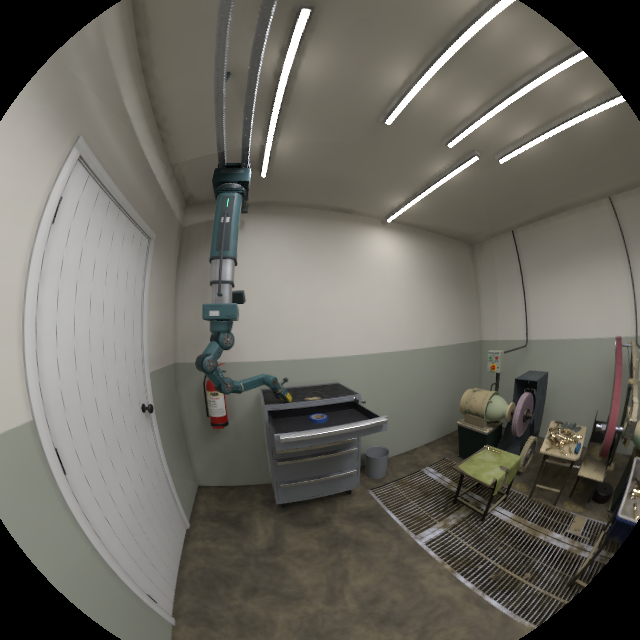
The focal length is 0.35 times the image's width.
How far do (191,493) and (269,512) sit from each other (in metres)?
0.676

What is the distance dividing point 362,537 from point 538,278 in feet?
10.180

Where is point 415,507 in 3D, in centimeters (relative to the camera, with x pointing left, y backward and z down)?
(-74.9, -123.8, 147.0)

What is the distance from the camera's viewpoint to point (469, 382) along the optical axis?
8.326 feet

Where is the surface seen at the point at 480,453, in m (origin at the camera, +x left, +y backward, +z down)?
(-1.203, -1.191, 1.000)

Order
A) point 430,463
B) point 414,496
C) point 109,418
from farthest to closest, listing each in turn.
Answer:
point 430,463
point 414,496
point 109,418

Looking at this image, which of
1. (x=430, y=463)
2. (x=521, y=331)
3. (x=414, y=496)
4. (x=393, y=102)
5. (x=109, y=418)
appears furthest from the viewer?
(x=521, y=331)

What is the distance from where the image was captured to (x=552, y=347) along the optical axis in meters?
1.591

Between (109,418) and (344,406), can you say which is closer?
(109,418)

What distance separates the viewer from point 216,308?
1.036m

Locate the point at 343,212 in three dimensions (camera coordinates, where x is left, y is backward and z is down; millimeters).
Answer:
(-235, -2091, -1076)

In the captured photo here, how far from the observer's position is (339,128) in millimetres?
1001

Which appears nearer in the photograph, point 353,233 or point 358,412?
point 358,412

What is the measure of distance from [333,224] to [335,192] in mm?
368

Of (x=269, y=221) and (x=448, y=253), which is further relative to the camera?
(x=448, y=253)

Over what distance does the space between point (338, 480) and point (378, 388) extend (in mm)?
965

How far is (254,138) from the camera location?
40.81 inches

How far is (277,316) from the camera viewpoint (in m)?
1.850

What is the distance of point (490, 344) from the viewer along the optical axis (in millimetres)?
2508

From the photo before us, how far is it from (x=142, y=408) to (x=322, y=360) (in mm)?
1439

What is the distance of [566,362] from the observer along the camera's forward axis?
1.391 metres

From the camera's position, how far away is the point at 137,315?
3.140 ft

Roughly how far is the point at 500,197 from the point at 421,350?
1.815 metres
